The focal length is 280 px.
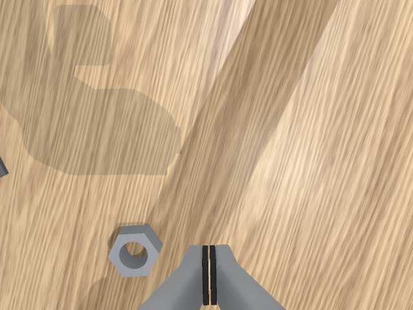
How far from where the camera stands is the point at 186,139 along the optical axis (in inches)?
9.81

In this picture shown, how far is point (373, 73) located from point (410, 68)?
1.21 inches

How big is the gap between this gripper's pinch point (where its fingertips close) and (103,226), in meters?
0.17

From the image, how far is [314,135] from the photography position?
0.809 feet

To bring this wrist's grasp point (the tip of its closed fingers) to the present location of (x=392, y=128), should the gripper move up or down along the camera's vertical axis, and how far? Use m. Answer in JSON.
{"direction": "up", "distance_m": 0.071}

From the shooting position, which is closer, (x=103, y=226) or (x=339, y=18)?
(x=339, y=18)

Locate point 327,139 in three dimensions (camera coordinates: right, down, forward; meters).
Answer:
(0.106, -0.014, 0.247)

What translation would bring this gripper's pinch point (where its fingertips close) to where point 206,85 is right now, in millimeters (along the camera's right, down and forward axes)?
(-1, -107, 121)

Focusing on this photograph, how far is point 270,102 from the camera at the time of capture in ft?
0.80

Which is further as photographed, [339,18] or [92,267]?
[92,267]

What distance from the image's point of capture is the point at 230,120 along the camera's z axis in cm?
24.6

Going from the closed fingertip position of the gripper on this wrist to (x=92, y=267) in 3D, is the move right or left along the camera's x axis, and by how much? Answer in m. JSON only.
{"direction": "left", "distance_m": 0.109}

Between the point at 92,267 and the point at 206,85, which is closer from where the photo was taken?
the point at 206,85

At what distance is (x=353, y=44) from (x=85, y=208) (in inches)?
10.81

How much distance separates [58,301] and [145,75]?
0.23 metres

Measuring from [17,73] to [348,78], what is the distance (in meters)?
0.28

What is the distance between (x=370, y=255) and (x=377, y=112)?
5.13 inches

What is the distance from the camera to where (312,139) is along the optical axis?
24.7cm

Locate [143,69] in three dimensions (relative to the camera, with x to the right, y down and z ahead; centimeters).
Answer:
(-5.5, -7.4, 24.2)

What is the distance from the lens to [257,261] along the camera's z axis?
0.26m

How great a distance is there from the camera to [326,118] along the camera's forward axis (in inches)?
9.63

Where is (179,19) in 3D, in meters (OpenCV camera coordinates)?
(-0.023, -0.114, 0.237)

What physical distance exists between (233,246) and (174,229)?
0.06 metres

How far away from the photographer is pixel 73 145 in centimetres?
25.2

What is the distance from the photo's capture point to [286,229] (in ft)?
0.84
